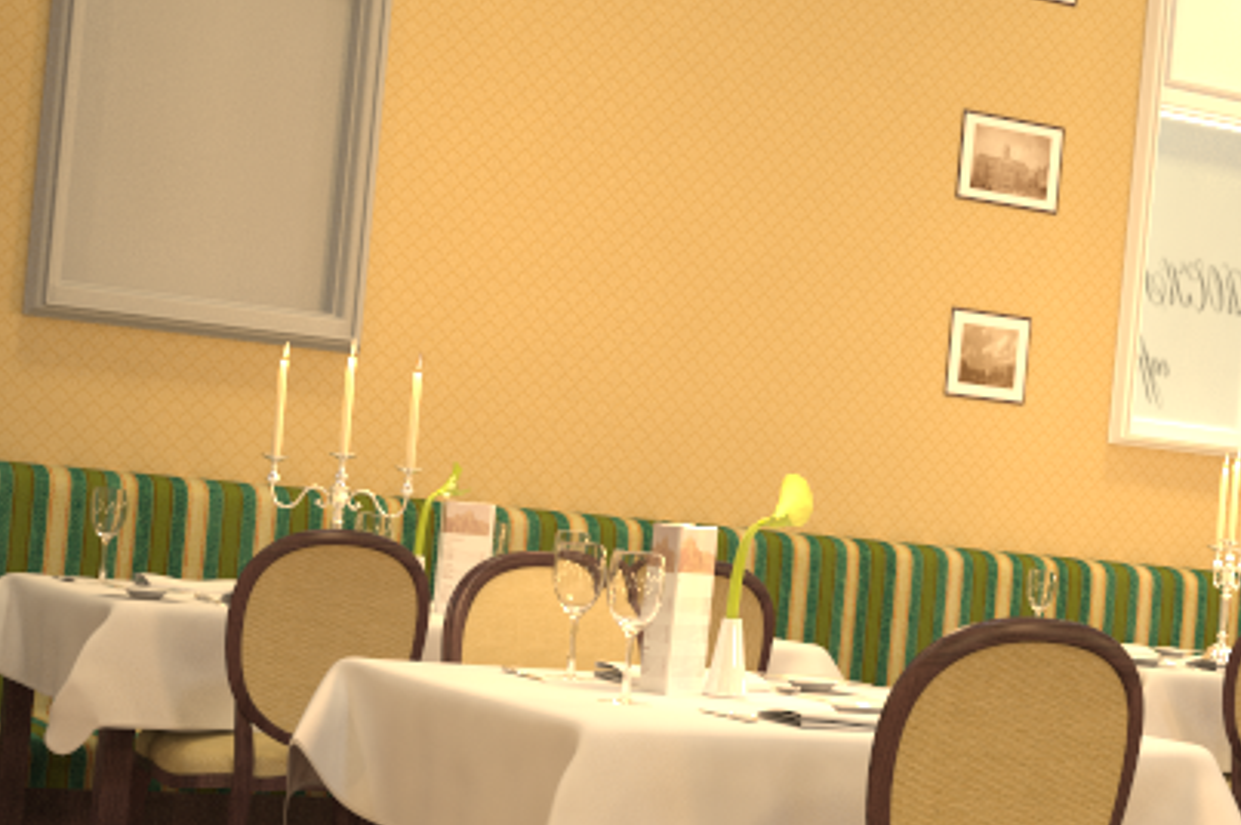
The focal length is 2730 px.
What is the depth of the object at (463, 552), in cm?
664.9
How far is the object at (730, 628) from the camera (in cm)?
445.4
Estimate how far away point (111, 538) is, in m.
6.539
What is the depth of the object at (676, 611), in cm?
447.0
